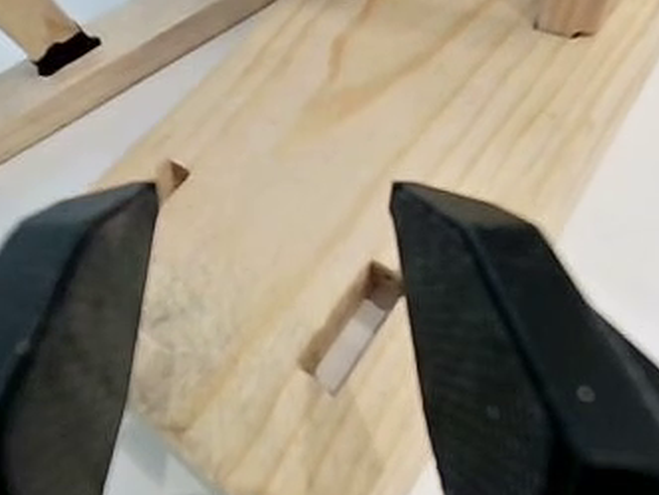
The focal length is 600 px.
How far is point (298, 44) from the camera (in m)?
0.232
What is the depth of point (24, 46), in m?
0.276
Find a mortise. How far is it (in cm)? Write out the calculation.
Pixel: (340, 340)
Edges: (316, 379), (388, 271)
Span in pixels = sqrt((388 - 316)^2 + (379 - 271)^2) = 130 px
Physical span ≈ 3.5 cm
Distance from the camera = focal length * physical span / span in pixels = 600 * 3.5 / 130 = 16.2 cm
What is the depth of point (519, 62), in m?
0.195
